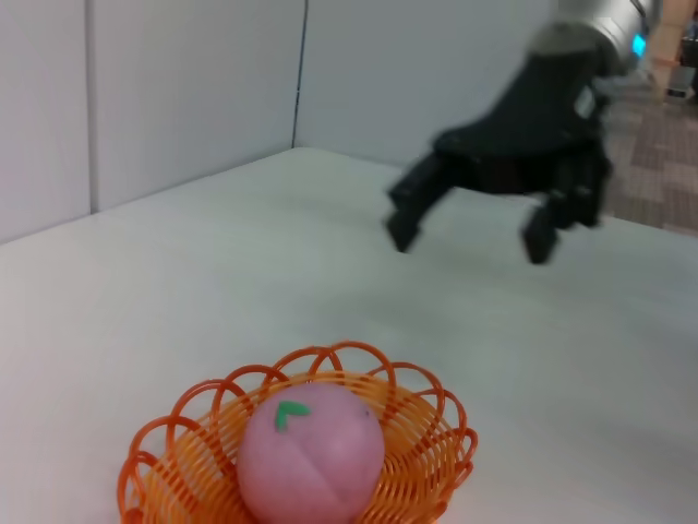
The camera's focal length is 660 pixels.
the point at x=65, y=57/the point at x=331, y=194 farther from lens	The point at x=331, y=194.
the point at x=668, y=426 camera range	17.0 inches.
the point at x=337, y=299 depth estimate	20.9 inches.
the point at x=39, y=257 z-depth	20.9 inches.
the point at x=152, y=347 camera range	17.2 inches.
